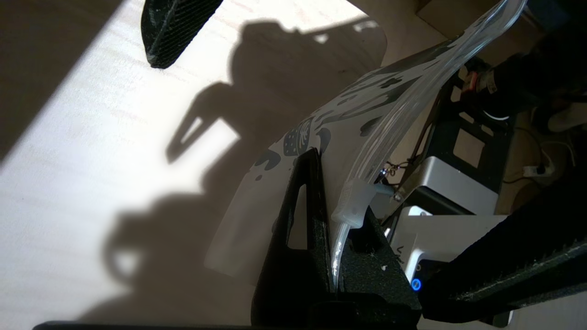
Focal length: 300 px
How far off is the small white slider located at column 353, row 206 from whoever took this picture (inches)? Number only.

3.4

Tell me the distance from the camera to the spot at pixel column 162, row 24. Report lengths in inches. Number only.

3.3

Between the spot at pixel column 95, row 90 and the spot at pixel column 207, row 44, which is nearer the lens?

spot at pixel column 95, row 90

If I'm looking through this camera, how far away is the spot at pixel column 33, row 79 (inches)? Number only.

7.3

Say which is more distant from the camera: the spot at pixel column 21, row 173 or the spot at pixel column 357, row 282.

spot at pixel column 21, row 173

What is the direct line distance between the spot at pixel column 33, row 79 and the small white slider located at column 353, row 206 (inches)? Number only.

8.5

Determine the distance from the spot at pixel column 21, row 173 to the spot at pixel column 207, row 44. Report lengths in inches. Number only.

5.7

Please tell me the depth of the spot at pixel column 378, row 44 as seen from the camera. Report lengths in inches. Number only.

11.2

